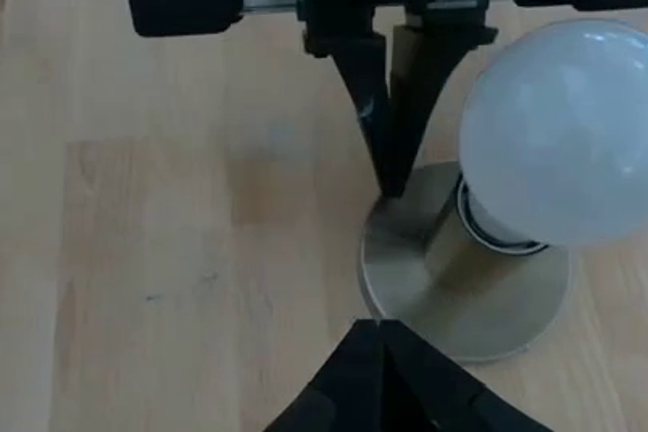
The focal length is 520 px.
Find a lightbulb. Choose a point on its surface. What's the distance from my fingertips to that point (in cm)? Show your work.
Where the fingertips would meet: pixel (376, 335), depth: about 10.9 cm
Lightbulb: pixel (581, 126), depth: about 12.2 cm
Forward = object depth - fingertip depth = 12.2 - 10.9 = 1.3 cm
Right of the fingertips: about 4.9 cm
Down from the fingertips: about -4.7 cm
Total distance = sqrt(forward^2 + right^2 + down^2) = sqrt(1.3^2 + 4.9^2 + (-4.7)^2) = 6.9 cm
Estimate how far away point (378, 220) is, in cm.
26.6
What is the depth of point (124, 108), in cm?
29.5
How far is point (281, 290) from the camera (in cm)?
26.0
